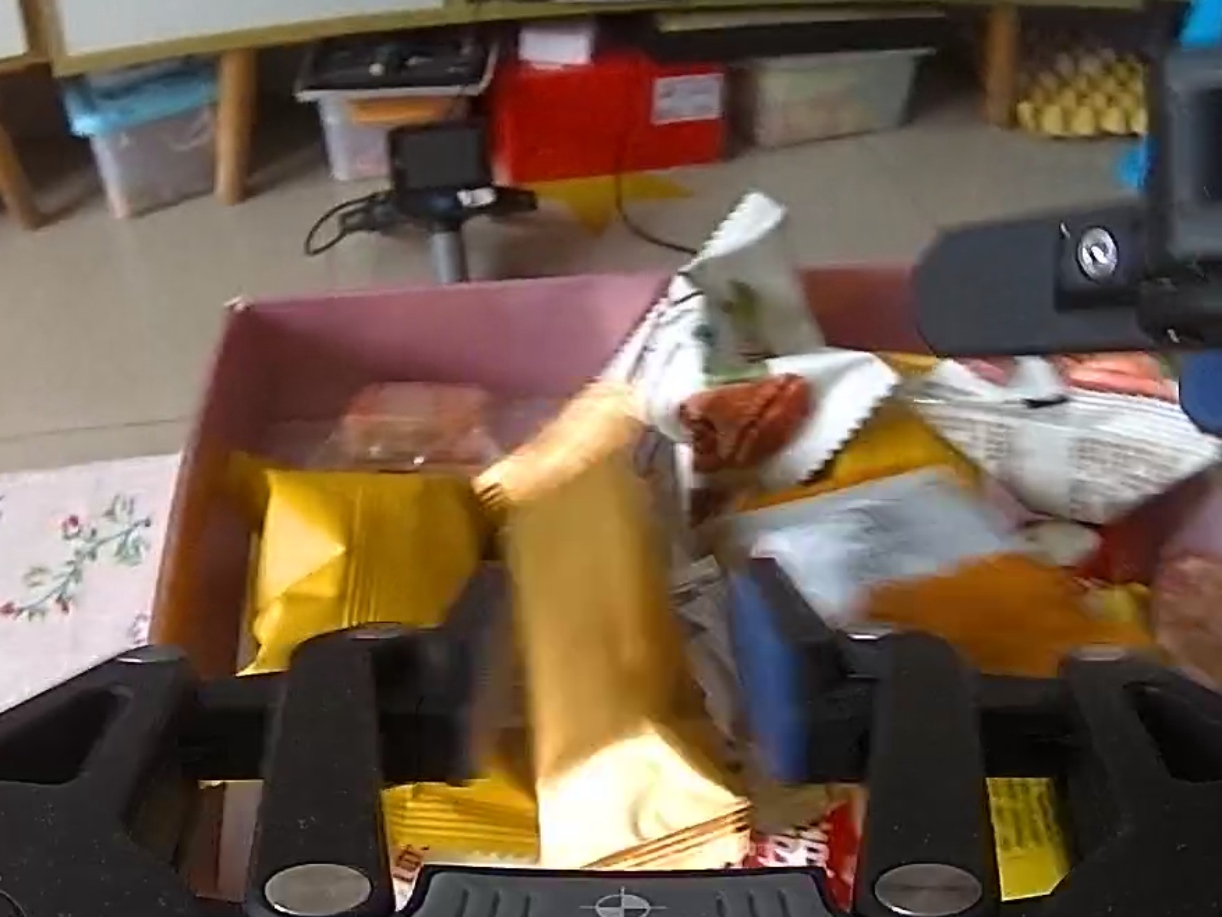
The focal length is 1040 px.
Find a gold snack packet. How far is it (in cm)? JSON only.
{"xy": [349, 552], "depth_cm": 19.7}
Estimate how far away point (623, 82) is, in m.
1.000
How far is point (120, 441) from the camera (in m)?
0.756
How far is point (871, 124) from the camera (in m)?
1.144
